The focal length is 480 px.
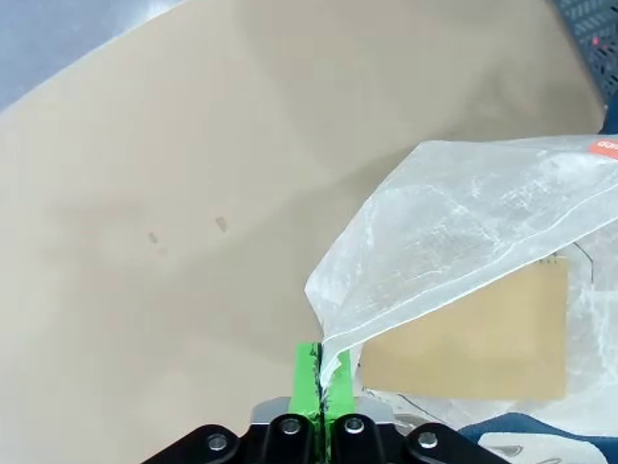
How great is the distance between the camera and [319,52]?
402mm

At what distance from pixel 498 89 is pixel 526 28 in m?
0.08

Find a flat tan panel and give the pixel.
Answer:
(474, 336)

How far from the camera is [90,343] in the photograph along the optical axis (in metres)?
0.38

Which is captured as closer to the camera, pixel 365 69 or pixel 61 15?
pixel 365 69

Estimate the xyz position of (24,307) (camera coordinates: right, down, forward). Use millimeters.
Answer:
(-246, 64, 362)

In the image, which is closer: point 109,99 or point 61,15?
point 109,99

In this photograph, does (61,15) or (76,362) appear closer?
(76,362)

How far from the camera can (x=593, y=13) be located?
37.2 centimetres

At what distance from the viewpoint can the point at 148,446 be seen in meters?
0.39

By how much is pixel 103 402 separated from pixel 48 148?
0.735 feet

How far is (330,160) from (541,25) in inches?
10.79

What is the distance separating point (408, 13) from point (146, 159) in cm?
26.6

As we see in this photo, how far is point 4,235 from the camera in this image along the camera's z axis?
35.7 cm

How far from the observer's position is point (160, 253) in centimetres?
38.7

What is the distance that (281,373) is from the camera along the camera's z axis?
411 millimetres

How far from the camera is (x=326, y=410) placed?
11.6cm

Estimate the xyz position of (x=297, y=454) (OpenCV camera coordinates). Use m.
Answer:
(-0.003, 0.047, 0.094)
